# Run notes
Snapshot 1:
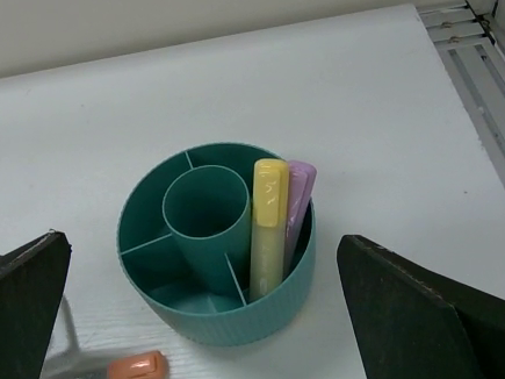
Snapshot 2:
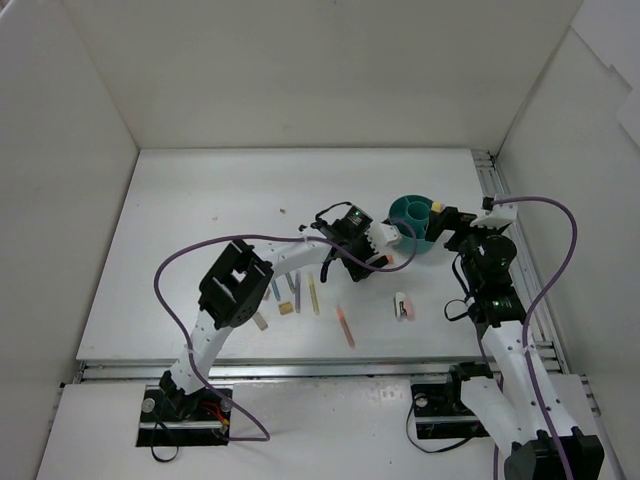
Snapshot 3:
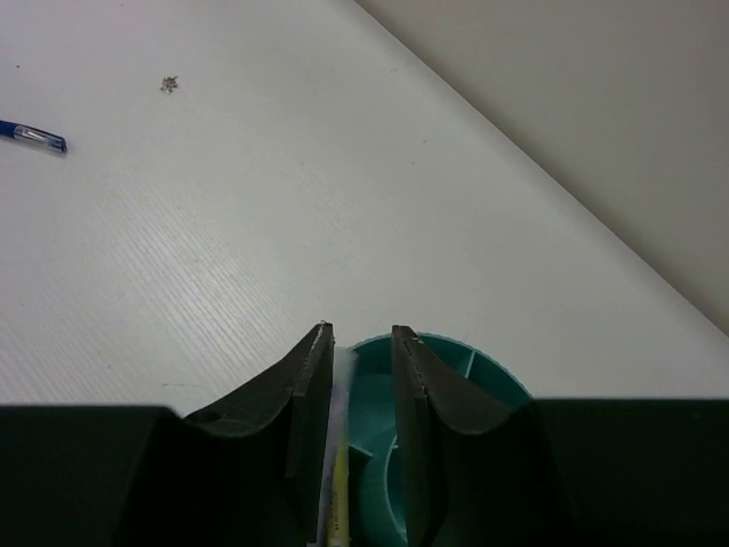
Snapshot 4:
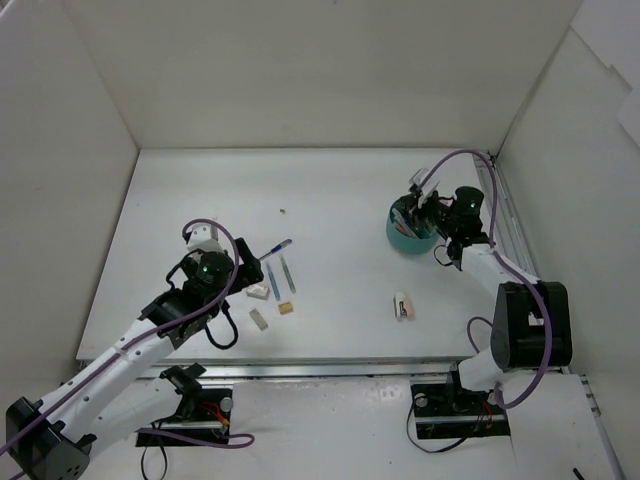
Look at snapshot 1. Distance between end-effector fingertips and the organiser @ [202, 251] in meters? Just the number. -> 0.164
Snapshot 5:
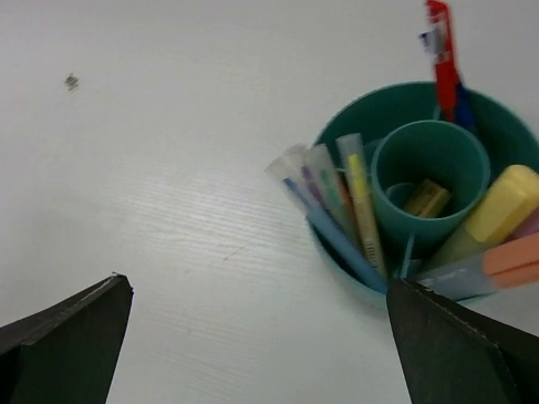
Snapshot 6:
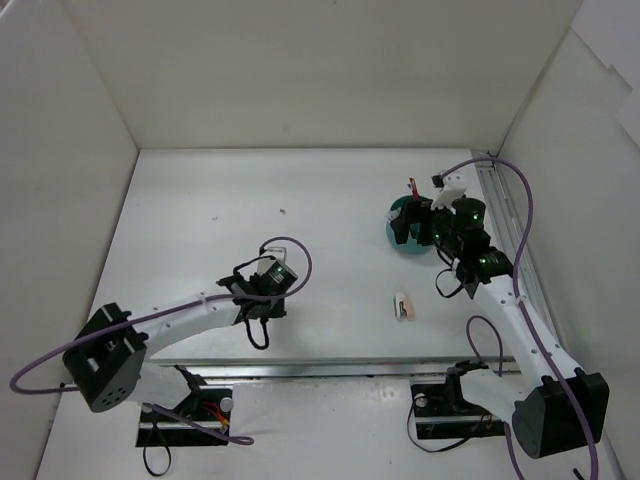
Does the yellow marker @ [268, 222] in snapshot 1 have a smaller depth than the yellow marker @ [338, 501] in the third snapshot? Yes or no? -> no
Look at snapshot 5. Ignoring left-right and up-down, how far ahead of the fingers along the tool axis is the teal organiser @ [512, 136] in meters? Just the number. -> 0.144
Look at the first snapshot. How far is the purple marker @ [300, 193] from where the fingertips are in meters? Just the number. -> 0.176
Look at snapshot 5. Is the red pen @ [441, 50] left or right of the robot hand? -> right
